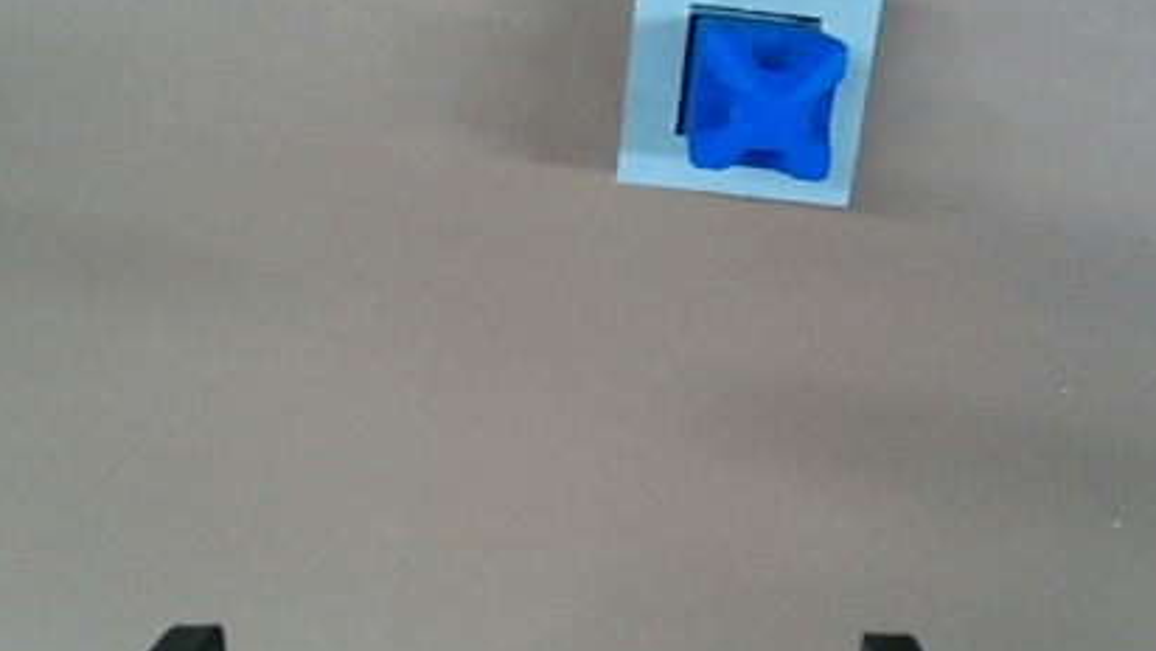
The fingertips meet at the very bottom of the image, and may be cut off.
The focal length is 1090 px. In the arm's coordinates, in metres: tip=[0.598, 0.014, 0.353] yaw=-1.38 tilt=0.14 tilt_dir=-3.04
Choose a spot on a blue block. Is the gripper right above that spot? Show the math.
Blue block: at (764, 77)
Spot straight below the gripper: (620, 174)
Offset right in the picture ≈ 0.051 m
Offset up in the picture ≈ 0.057 m
Picture right, in the arm's axes = (cos(yaw), sin(yaw)) = (cos(-1.38), sin(-1.38)) = (0.190, -0.982)
Picture up, in the arm's axes = (-sin(yaw), cos(yaw)) = (0.982, 0.190)
Move = offset right × picture right + offset up × picture up = 0.051 × (0.190, -0.982) + 0.057 × (0.982, 0.190) = (0.066, -0.039) m
New position = tip + move = (0.598, 0.014) + (0.066, -0.039) = (0.664, -0.025) m
Distance to move = √(0.066² + (-0.039)²) = 0.077 m
Lined up (within 0.02 m)? 0.077 ≥ 0.02, so no
